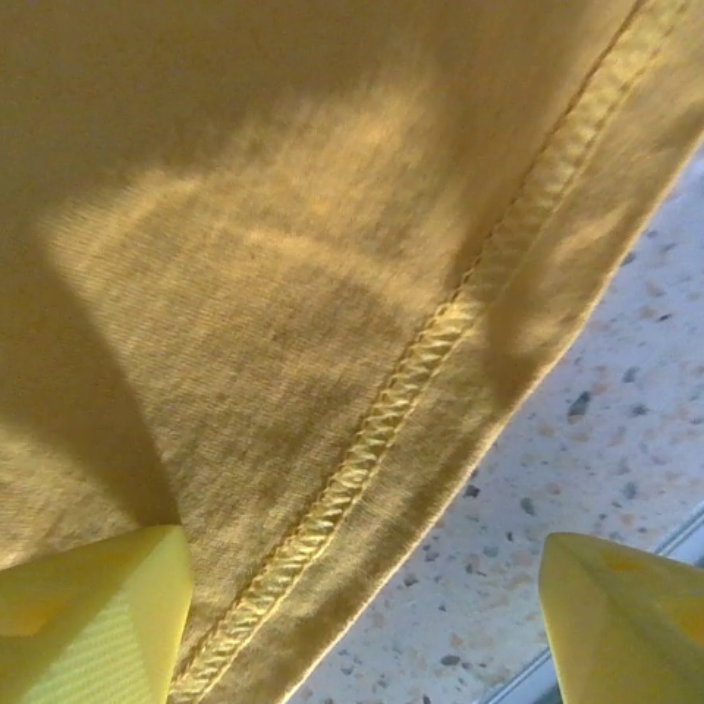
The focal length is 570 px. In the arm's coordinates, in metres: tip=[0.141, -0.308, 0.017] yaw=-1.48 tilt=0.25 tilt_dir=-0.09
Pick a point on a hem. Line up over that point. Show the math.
Hem: at (393, 411)
Where the gripper would land: (362, 542)
Offset right in the picture ≈ 0.005 m
Offset up in the picture ≈ 0.024 m
Picture right, in the arm's axes = (cos(yaw), sin(yaw)) = (cos(-1.48), sin(-1.48)) = (0.091, -0.996)
Picture up, in the arm's axes = (-sin(yaw), cos(yaw)) = (0.996, 0.091)
Move = offset right × picture right + offset up × picture up = 0.005 × (0.091, -0.996) + 0.024 × (0.996, 0.091) = (0.024, -0.003) m
New position = tip + move = (0.141, -0.308) + (0.024, -0.003) = (0.165, -0.311) m
Distance to move = √(0.024² + (-0.003)²) = 0.024 m
Lined up before moving (within 0.02 m)? 0.024 ≥ 0.02, so no
